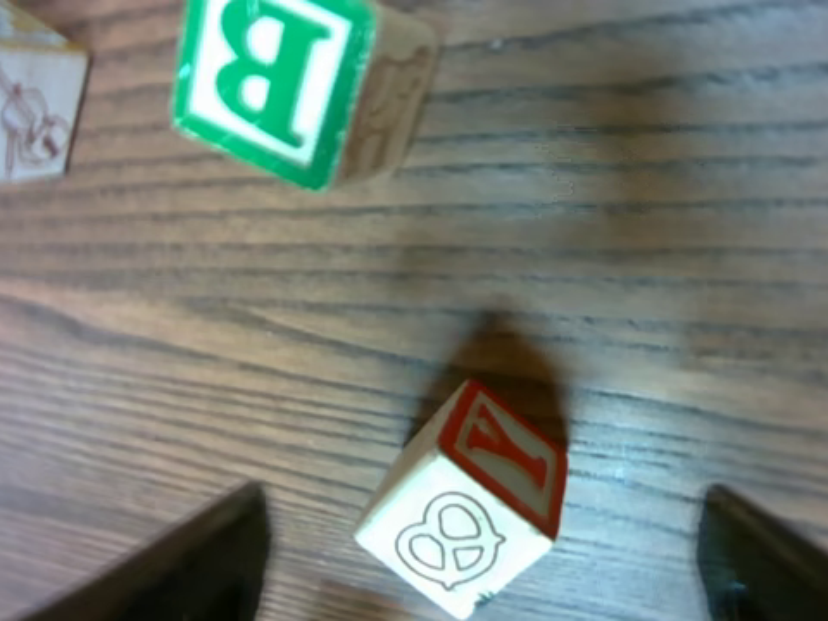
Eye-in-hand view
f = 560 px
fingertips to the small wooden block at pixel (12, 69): 12.2 cm.
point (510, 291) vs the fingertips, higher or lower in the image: Higher.
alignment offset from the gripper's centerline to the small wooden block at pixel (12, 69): 9.1 cm left; 6.9 cm up.
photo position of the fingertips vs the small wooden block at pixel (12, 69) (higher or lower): Lower.
